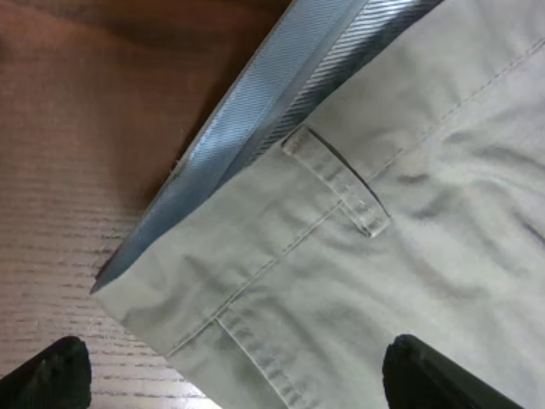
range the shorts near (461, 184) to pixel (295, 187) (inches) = 2.6
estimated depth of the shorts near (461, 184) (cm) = 18.5
